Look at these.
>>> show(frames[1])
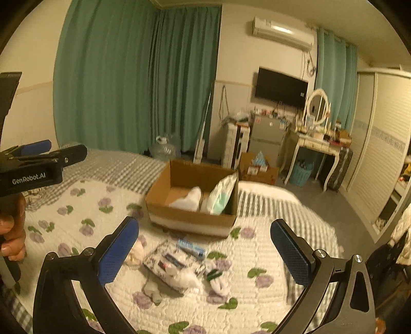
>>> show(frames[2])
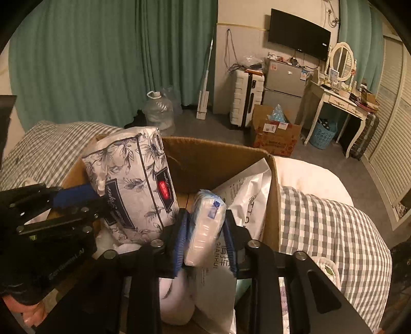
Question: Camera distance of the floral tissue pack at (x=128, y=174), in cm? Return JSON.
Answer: {"result_cm": 9.7}

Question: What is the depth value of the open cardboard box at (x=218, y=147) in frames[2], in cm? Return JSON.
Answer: {"result_cm": 13.9}

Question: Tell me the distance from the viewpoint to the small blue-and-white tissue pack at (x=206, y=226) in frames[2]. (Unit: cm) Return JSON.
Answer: {"result_cm": 10.0}

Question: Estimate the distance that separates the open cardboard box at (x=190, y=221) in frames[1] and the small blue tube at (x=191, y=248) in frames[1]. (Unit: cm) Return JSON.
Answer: {"result_cm": 6.3}

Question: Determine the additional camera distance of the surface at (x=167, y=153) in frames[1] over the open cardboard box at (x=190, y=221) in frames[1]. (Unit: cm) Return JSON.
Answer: {"result_cm": 134.5}

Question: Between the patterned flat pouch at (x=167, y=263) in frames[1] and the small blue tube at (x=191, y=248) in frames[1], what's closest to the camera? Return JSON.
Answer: {"result": "patterned flat pouch"}

